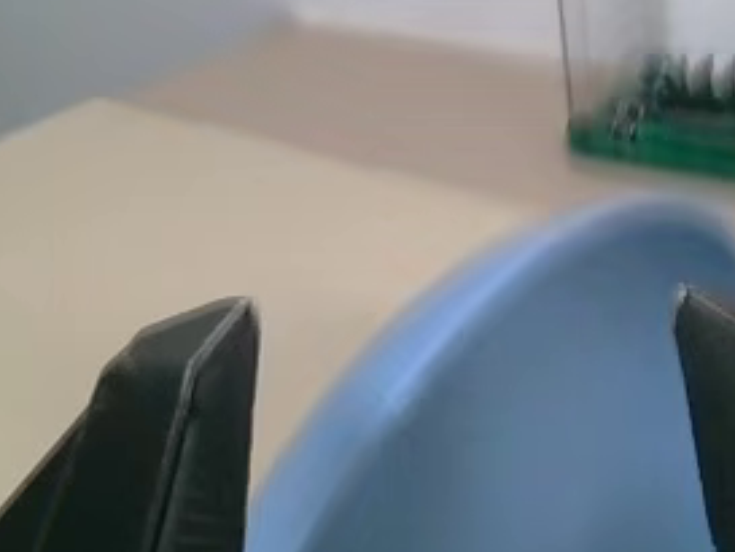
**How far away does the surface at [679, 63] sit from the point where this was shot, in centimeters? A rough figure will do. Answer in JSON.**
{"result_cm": 68}

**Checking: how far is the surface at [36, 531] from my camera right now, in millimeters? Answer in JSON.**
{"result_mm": 65}

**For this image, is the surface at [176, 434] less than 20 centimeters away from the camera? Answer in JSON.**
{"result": true}

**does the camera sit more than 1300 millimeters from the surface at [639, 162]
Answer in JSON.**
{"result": false}

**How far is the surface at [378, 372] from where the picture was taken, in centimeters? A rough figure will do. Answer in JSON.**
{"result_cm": 13}

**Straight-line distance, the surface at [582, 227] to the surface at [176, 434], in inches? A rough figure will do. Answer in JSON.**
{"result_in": 3}

